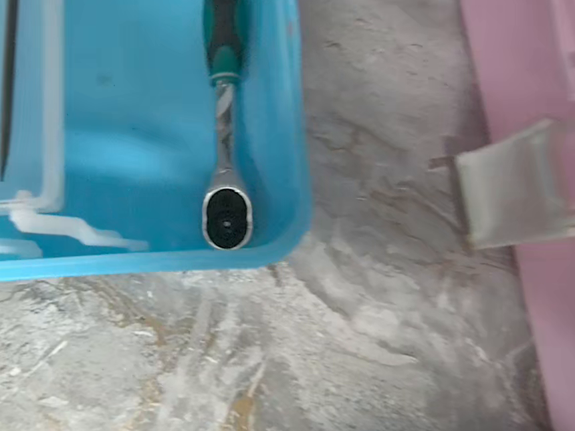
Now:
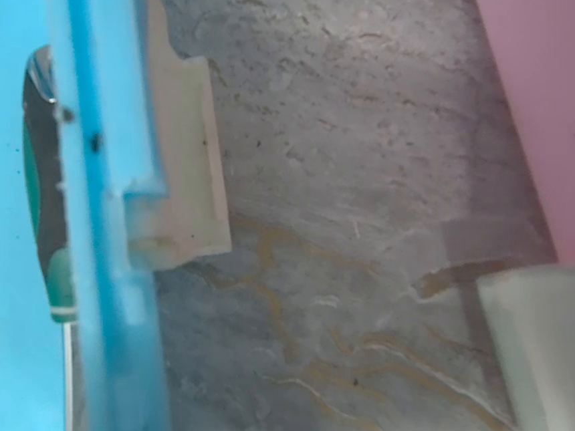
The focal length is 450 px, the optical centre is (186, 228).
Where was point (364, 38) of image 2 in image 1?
[413, 46]
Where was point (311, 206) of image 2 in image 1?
[379, 119]
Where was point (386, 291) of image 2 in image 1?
[412, 163]
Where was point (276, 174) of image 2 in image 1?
[364, 101]
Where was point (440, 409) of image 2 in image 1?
[432, 221]
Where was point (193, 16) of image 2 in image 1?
[331, 22]
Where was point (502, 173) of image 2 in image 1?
[473, 118]
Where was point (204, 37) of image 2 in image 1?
[336, 33]
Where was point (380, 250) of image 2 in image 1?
[411, 144]
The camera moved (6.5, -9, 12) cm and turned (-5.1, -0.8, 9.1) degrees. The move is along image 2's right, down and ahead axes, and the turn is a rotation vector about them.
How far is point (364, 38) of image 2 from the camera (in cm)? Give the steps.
Same point in image 1: (413, 46)
Lens distortion: small, but non-square pixels can throw off triangulation
Estimated depth: about 12.4 cm
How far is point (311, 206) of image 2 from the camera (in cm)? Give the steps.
Same point in image 1: (379, 119)
Lens distortion: small, but non-square pixels can throw off triangulation
Estimated depth: about 12.2 cm
